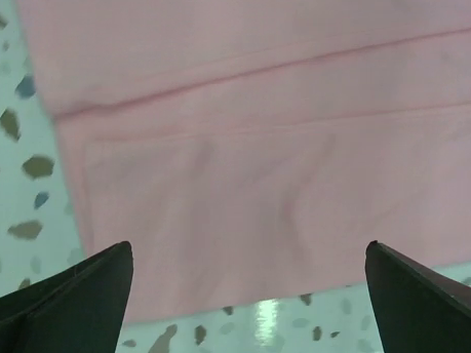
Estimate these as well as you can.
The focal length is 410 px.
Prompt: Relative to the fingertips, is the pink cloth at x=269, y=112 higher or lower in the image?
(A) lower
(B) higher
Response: (B) higher

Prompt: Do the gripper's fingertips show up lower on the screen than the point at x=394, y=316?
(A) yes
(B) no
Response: (B) no

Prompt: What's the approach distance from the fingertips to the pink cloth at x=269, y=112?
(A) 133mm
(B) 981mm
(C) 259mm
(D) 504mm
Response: (A) 133mm

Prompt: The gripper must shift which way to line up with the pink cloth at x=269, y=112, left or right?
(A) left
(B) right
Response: (B) right

